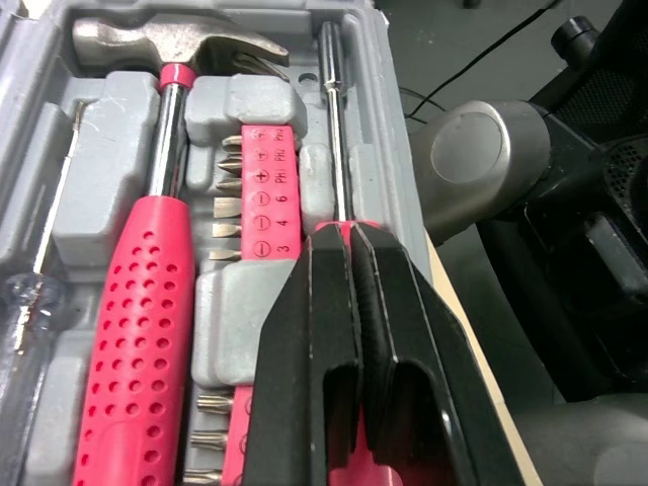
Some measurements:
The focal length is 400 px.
Of pixel <380, 356> and the pink-handled hammer at <152, 263>, the camera is closer to pixel <380, 356>.
The segment joining the pink bit holder at <265, 192> and the pink-handled hammer at <152, 263> has a length of 3.6 centimeters.
The distance from pixel <313, 197> to pixel <66, 254> is 7.0 centimeters.
Seen from the camera, of pixel <138, 49> and pixel <120, 215> the further one is pixel <138, 49>.
